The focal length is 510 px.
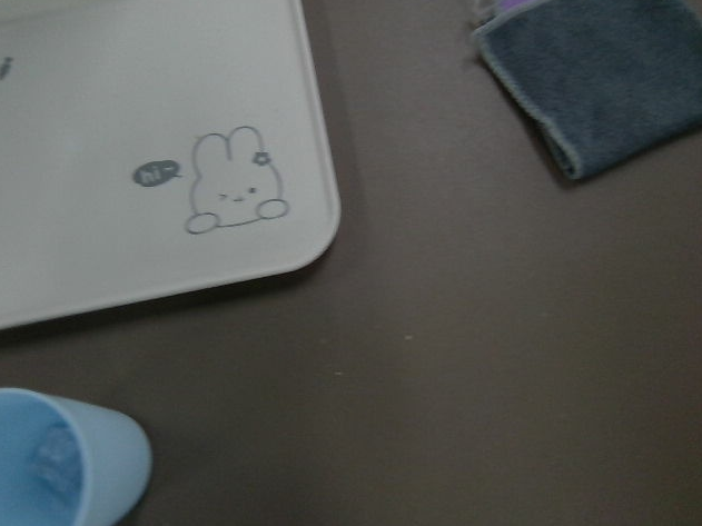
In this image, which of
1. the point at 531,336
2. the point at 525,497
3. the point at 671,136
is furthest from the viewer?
the point at 671,136

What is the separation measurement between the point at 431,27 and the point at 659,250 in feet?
0.634

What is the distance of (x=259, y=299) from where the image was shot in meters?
0.287

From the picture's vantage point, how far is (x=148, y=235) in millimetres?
297

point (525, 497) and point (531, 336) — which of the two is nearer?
point (525, 497)

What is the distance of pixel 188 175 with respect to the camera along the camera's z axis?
0.306 m

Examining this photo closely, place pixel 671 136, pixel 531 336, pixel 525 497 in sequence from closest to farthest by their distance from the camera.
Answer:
1. pixel 525 497
2. pixel 531 336
3. pixel 671 136

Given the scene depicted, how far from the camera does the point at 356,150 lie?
309 millimetres

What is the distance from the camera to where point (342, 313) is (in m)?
0.284

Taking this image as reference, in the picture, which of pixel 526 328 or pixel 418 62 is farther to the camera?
pixel 418 62

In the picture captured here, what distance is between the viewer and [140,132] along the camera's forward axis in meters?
0.314

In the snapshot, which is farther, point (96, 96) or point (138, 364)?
point (96, 96)

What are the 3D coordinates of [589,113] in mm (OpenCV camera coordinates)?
(139, -87, 300)

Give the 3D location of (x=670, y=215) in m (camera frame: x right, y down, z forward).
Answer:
(0.183, -0.027, 0.294)

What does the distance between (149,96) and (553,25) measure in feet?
0.836

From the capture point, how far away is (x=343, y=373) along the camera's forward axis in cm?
27.6

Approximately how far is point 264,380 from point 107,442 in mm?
84

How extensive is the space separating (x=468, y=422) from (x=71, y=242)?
24.3cm

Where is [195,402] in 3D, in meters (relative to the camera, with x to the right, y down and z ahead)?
(-0.083, 0.074, 0.273)

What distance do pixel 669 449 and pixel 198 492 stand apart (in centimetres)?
24.1

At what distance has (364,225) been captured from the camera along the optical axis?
0.297 m

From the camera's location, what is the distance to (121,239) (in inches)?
11.67

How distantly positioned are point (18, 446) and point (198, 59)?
9.42 inches
